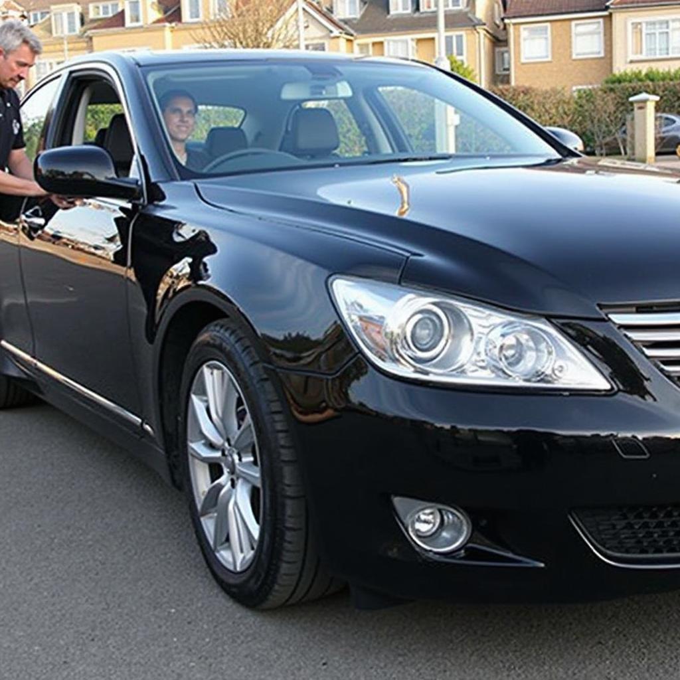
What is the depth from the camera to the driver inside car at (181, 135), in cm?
386.7
